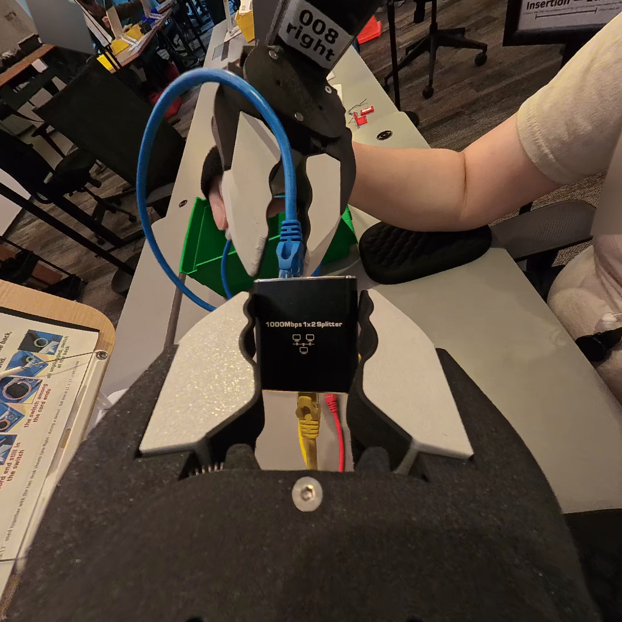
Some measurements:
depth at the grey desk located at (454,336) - 0.334 m
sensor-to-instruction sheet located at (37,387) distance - 0.291 m
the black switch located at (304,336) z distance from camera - 0.126 m
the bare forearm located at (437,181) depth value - 0.334 m
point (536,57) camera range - 1.603 m
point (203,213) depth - 0.551 m
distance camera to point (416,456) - 0.061 m
